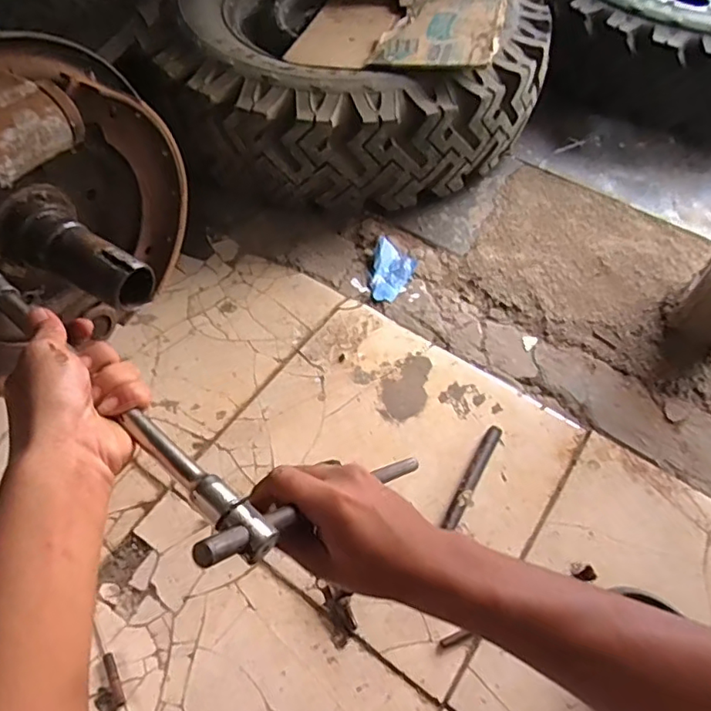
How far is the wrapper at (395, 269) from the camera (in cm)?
94.4
